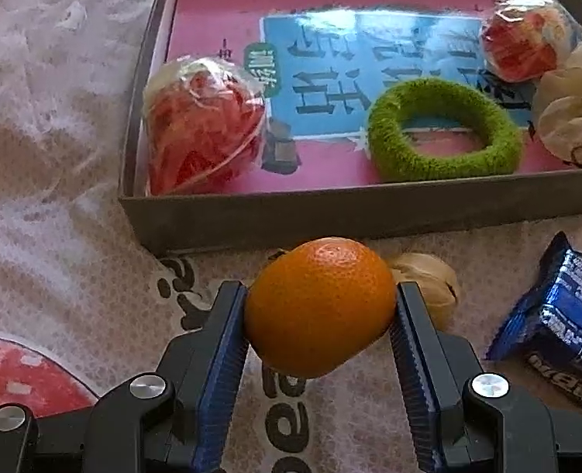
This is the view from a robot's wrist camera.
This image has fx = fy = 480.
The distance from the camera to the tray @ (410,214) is 19.1cm.
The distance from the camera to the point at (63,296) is 17.5cm.
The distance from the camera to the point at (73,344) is 16.3cm.
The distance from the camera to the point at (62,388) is 14.8cm.
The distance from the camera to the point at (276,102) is 24.2cm.
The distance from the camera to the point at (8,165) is 21.0cm.
